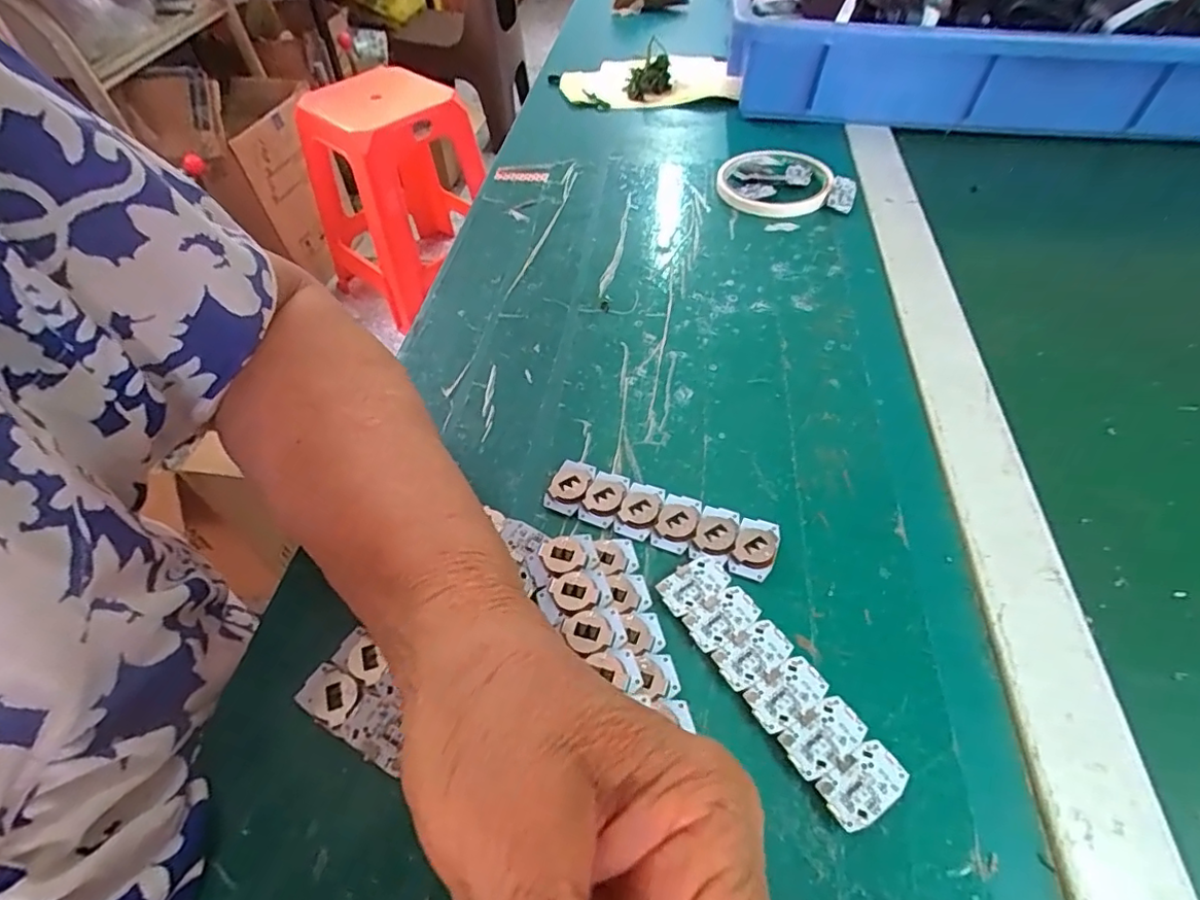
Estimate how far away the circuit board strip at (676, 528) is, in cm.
28.0
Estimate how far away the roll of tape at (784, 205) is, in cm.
46.9
